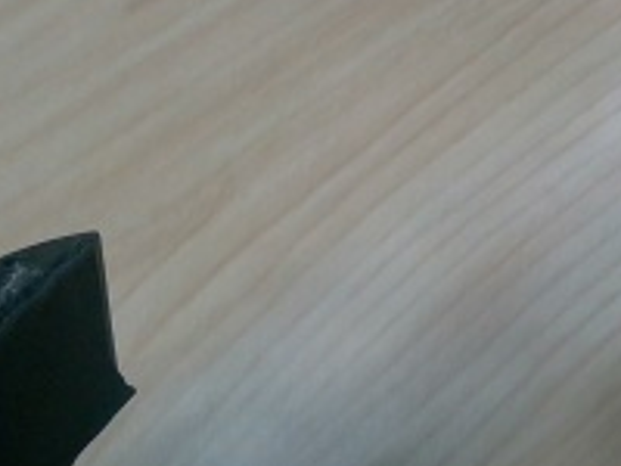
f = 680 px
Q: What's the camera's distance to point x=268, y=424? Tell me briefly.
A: Somewhere near 13.6 centimetres.
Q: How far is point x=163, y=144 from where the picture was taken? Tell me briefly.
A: Close to 18.6 centimetres.
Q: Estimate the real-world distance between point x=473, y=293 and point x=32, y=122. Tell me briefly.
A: Roughly 14.4 centimetres in a straight line.
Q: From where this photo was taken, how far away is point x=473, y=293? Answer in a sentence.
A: Its depth is about 13.4 centimetres.
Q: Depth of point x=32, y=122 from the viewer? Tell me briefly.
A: Roughly 20.9 centimetres.
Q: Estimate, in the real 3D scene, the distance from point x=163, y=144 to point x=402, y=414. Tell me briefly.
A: Looks like 10.0 centimetres.
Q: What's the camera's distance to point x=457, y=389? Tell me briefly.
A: Roughly 12.6 centimetres.
